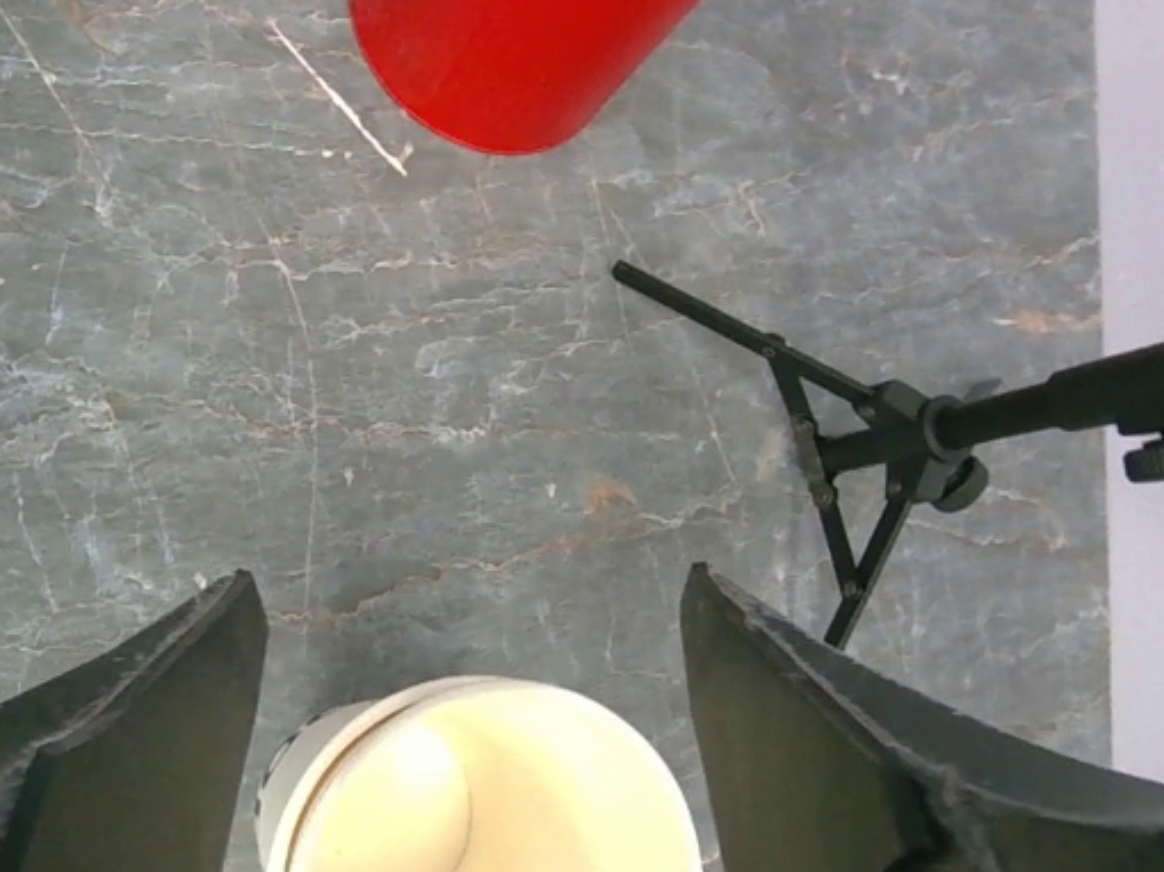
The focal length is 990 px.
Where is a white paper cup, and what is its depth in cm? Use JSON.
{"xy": [475, 825], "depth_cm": 29.9}
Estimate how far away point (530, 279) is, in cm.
36.0
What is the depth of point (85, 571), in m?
0.293
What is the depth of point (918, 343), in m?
0.423
